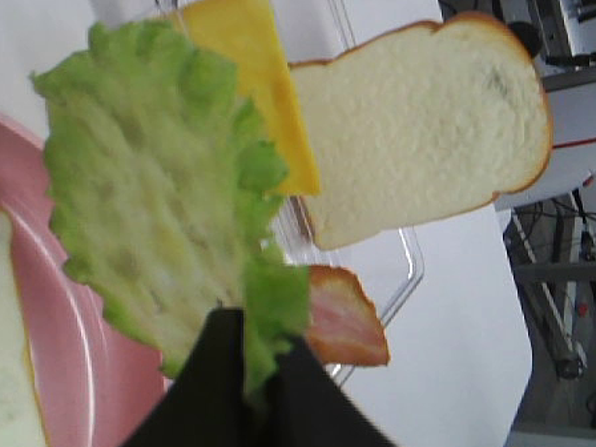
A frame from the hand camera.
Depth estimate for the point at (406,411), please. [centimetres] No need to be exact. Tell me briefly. Close to 46 cm.
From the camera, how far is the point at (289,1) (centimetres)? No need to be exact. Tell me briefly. 39 cm or so.
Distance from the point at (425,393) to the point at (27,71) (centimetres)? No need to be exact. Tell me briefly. 36 cm or so.
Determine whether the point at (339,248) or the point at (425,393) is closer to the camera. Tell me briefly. Closer: the point at (339,248)
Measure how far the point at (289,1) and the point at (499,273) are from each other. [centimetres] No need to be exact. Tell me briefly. Around 37 cm, point to point.
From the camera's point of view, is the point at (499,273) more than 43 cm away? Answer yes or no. Yes.
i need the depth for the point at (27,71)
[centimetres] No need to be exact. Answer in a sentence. The depth is 24 cm.
